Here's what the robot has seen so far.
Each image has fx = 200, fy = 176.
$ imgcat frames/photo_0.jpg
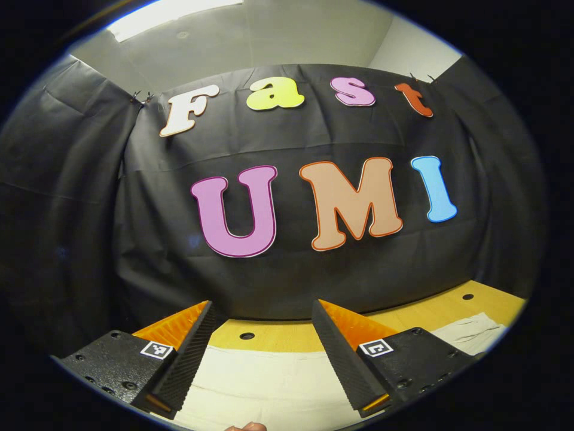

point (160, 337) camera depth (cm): 7.0
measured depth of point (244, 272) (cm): 59.4
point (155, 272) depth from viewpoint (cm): 59.2
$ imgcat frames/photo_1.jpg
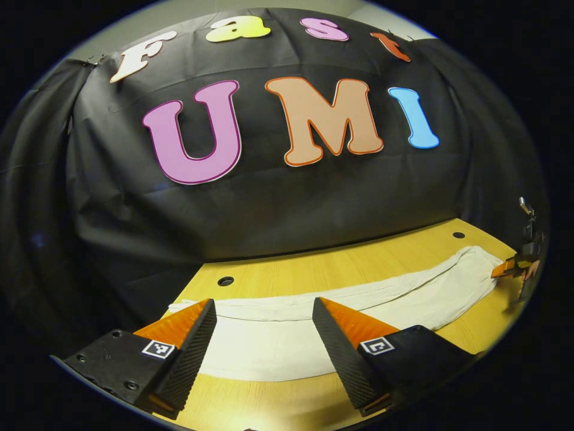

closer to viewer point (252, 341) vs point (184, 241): point (252, 341)
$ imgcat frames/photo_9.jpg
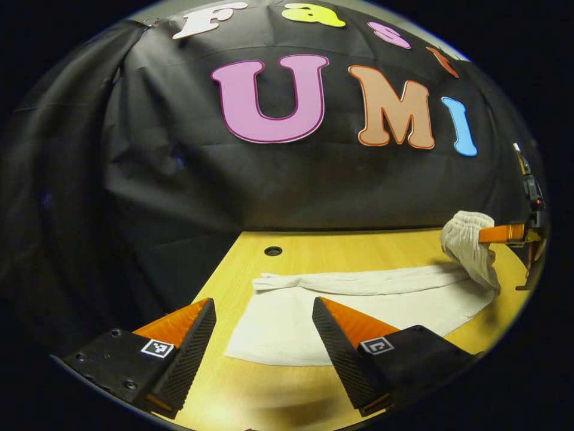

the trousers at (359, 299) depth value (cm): 33.1
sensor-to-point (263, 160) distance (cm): 49.8
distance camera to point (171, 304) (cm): 69.1
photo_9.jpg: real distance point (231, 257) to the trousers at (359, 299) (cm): 34.2
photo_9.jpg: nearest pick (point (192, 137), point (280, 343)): point (280, 343)
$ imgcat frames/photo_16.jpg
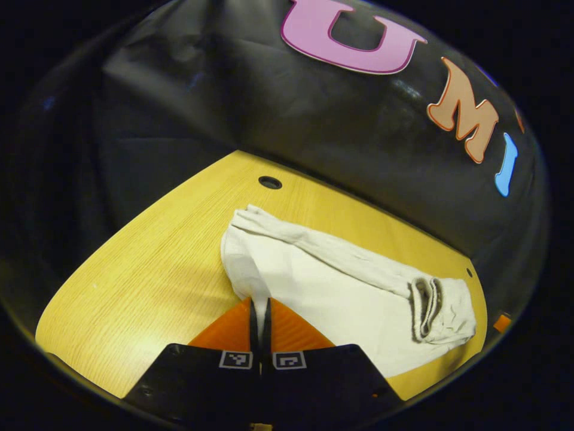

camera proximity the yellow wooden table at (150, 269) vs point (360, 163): yellow wooden table at (150, 269)
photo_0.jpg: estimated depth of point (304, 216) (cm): 58.4
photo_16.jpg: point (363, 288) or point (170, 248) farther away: point (363, 288)
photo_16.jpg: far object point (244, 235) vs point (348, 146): point (348, 146)
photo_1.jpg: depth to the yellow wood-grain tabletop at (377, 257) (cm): 50.7
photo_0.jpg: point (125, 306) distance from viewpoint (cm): 54.6
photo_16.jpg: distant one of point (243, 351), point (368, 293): point (368, 293)
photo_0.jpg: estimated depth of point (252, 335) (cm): 52.9
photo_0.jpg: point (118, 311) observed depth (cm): 49.6
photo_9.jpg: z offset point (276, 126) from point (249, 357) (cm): 23.9
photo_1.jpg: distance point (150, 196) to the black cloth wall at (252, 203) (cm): 31.5
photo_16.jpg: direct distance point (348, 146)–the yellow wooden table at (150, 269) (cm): 46.8
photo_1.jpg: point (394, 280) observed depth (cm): 38.8
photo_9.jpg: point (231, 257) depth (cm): 48.8
